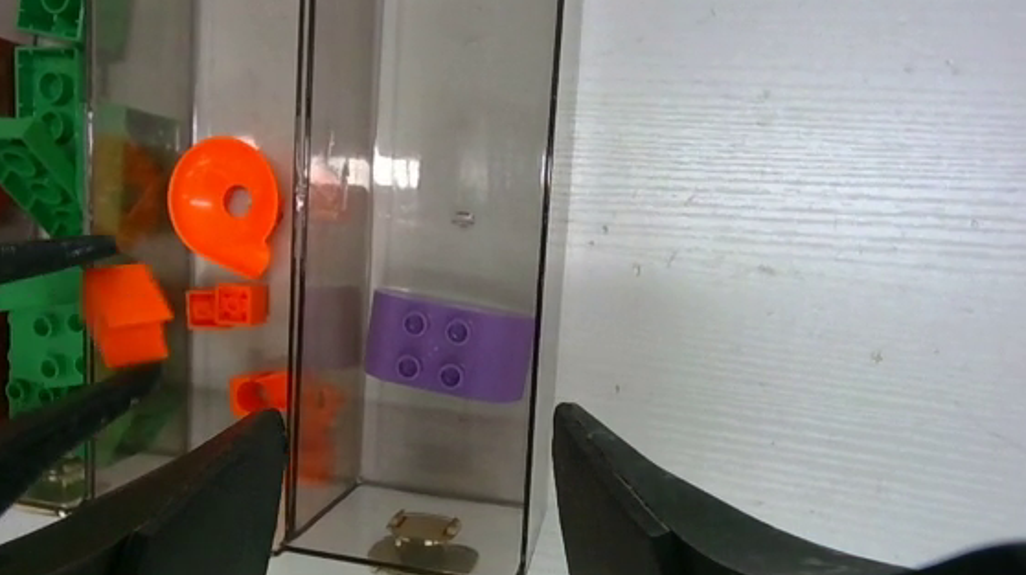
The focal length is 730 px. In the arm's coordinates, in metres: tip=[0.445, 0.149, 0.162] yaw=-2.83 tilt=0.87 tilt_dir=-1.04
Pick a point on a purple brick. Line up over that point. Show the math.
Purple brick: pixel (469, 351)
Where the gripper would land: (512, 370)
Error right in the image ≈ -0.013 m
Error up in the image ≈ 0.007 m
Image right, in the arm's axes = (cos(yaw), sin(yaw)) = (cos(-2.83), sin(-2.83)) = (-0.952, -0.307)
Image up, in the arm's axes = (-sin(yaw), cos(yaw)) = (0.307, -0.952)
Move = error right × image right + error up × image up = -0.013 × (-0.952, -0.307) + 0.007 × (0.307, -0.952) = (0.015, -0.003) m
Goal = tip + move = (0.445, 0.149) + (0.015, -0.003) = (0.460, 0.146) m
Length of the move = √(0.015² + (-0.003)²) = 0.015 m
Lined up to begin with (within 0.02 m)? 0.015 < 0.02, so yes
